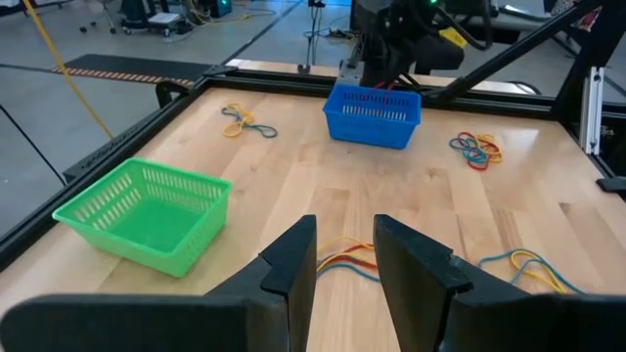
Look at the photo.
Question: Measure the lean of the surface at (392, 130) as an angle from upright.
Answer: 9 deg.

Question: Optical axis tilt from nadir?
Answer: 51 deg.

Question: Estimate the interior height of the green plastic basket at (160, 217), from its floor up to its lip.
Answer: 0.056m.

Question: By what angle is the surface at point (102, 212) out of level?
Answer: 79 deg.

